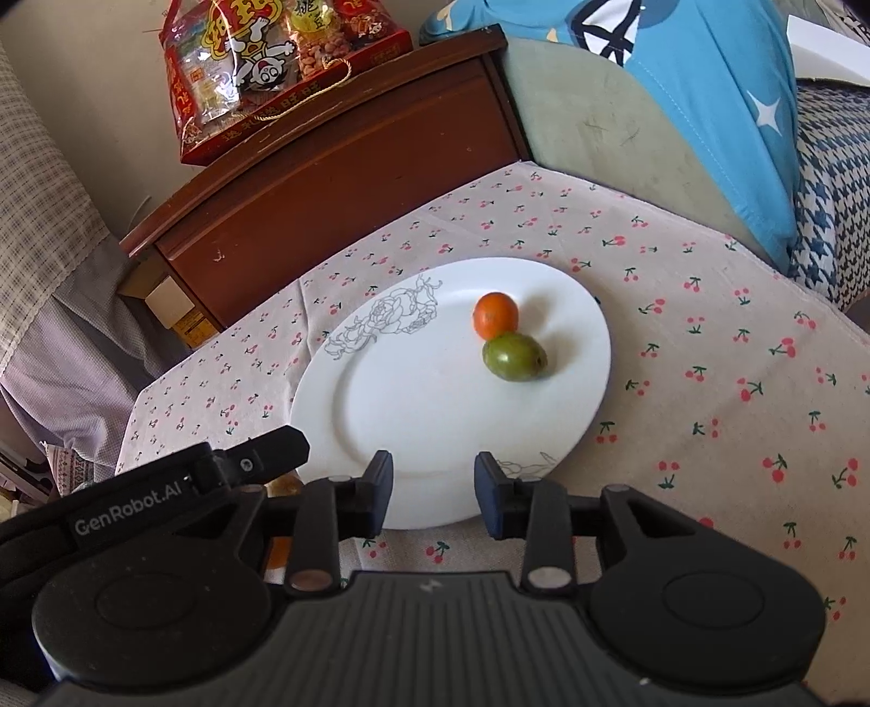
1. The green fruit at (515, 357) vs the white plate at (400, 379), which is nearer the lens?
the green fruit
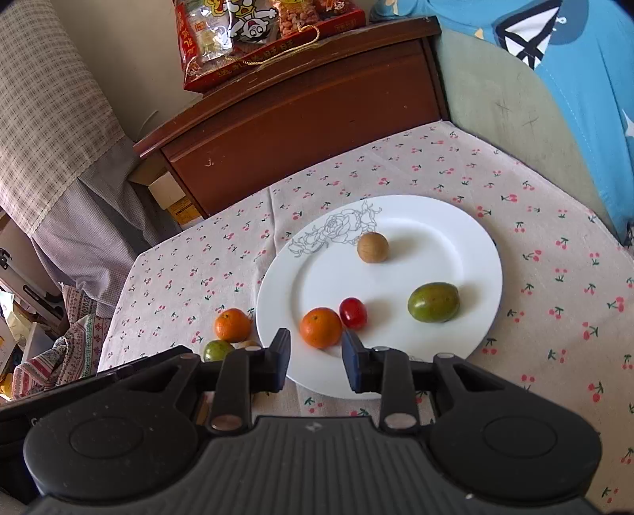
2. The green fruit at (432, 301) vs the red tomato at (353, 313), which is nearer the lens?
the green fruit
